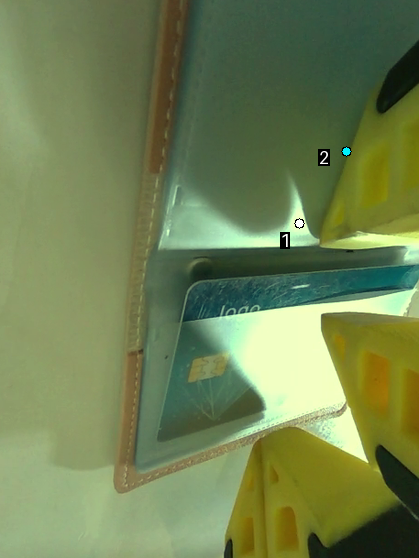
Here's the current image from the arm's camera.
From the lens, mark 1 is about 8.4 cm away.
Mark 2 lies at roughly 8.0 cm from the camera.
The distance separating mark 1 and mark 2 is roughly 1.8 cm.
